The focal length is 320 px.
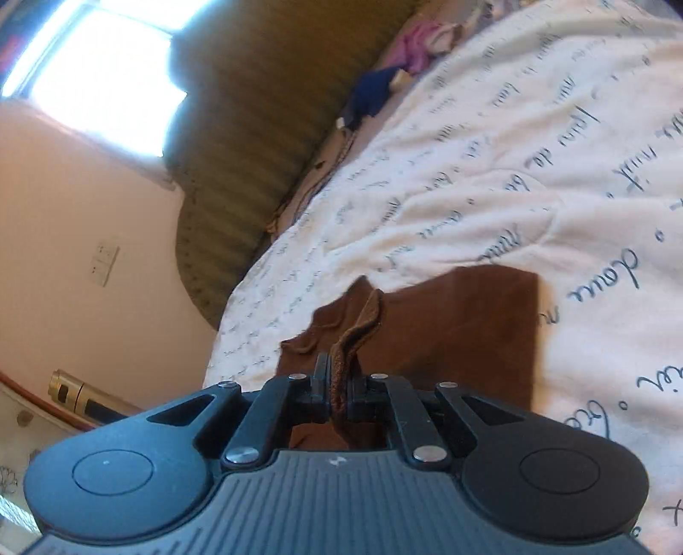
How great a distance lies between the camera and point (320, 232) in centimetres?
45.6

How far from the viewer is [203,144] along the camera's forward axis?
935mm

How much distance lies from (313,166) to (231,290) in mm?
519

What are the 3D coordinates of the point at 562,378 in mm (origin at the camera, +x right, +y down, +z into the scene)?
(111, 44, 124)

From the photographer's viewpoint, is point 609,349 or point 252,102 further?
point 252,102

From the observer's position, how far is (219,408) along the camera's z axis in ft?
0.243

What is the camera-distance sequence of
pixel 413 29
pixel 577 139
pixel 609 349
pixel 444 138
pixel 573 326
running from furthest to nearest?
pixel 413 29, pixel 444 138, pixel 577 139, pixel 573 326, pixel 609 349

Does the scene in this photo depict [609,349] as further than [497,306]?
No

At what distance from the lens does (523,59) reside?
0.705 ft

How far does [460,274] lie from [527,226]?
0.201ft

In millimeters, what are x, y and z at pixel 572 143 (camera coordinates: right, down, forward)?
(157, -98, 155)

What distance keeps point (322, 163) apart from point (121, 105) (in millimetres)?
845

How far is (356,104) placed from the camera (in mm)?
773

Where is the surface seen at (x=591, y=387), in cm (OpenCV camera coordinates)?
(11.7, 4.5, 10.8)

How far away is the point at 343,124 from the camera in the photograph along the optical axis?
810mm

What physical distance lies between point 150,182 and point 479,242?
1121mm

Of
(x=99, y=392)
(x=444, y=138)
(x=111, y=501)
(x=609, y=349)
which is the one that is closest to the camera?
(x=111, y=501)

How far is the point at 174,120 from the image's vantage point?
88.2 centimetres

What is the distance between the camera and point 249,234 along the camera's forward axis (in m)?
1.055

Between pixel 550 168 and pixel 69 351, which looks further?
pixel 69 351

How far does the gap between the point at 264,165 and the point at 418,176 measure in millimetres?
847

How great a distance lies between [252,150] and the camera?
99.4 cm

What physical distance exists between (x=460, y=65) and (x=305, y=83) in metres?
0.881
